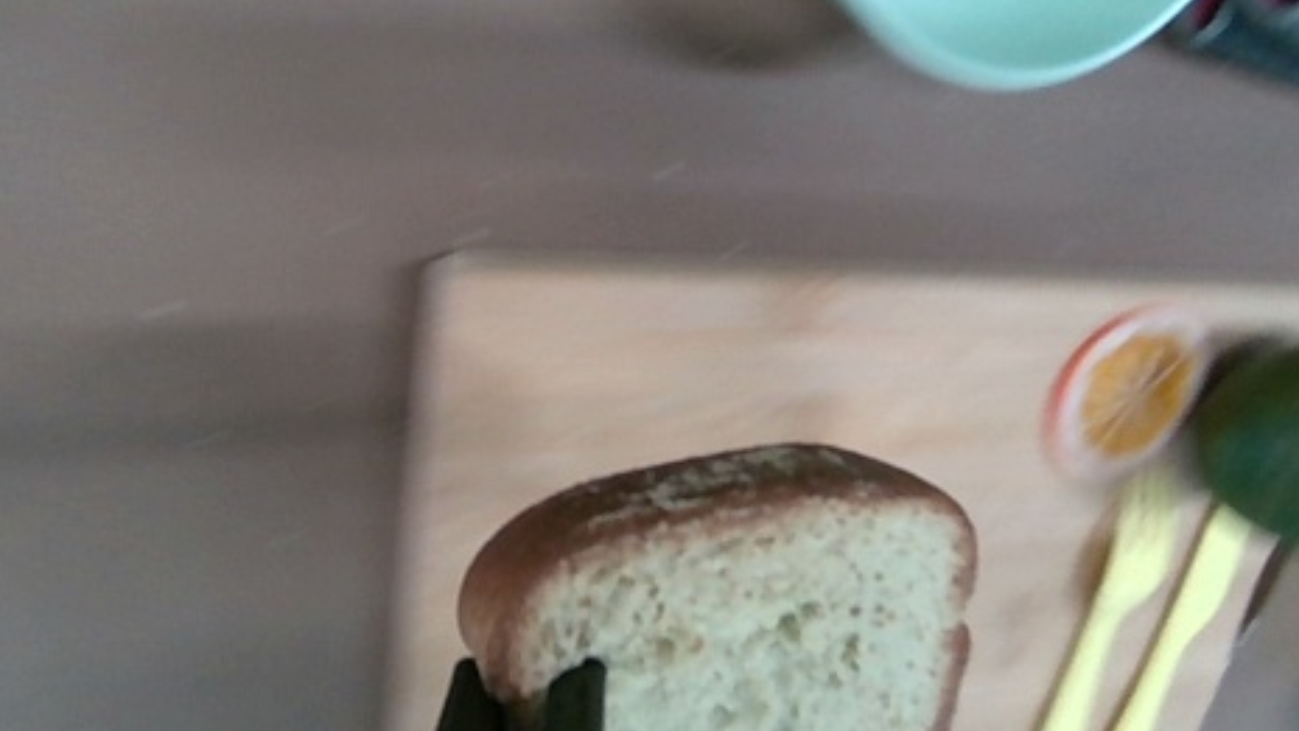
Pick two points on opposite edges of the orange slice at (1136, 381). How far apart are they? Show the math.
True span ≈ 6.4 cm
Opposite edges: (1056, 462), (1198, 320)
Span in the image = √((1198 − 1056)² + (462 − 320)²) = 201 px
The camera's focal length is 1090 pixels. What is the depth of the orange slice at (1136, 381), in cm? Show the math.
Depth = focal length × true span ÷ span in the image = 1090 × 6.4 ÷ 201 = 34.7 cm
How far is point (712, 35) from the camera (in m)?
0.274
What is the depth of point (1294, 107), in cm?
34.5
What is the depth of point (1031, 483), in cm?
35.3
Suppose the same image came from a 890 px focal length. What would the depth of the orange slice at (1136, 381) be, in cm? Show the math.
Depth = focal length × true span ÷ span in the image = 890 × 6.4 ÷ 201 = 28.3 cm
